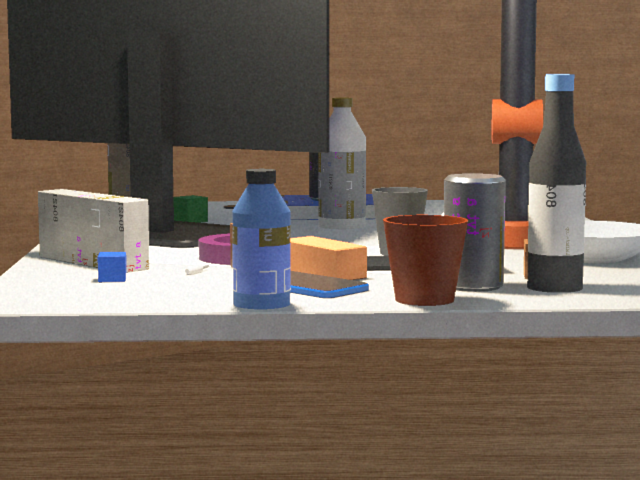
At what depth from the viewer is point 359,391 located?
4.275 meters

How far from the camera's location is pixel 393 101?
17.190ft

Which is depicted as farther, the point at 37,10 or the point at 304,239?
the point at 37,10

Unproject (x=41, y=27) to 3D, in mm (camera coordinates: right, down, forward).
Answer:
(-401, -306, 1923)

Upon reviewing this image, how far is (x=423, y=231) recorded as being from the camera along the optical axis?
4.374 ft

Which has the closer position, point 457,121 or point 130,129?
point 130,129

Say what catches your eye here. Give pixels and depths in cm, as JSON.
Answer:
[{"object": "cup", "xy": [425, 257], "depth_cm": 134.1}]

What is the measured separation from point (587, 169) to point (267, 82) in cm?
434.1

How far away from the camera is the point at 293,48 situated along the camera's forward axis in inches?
67.40

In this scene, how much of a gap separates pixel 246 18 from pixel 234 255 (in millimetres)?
498

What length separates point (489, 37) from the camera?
17.990 ft

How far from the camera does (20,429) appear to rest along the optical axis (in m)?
3.851

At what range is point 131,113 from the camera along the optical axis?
1825mm

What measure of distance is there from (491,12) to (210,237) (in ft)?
13.123

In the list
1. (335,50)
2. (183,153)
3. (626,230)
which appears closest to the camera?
(626,230)

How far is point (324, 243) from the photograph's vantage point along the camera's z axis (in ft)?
5.018

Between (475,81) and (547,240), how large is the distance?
161.97 inches

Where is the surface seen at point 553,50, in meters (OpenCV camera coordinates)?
(0.995, -0.808, 5.696)
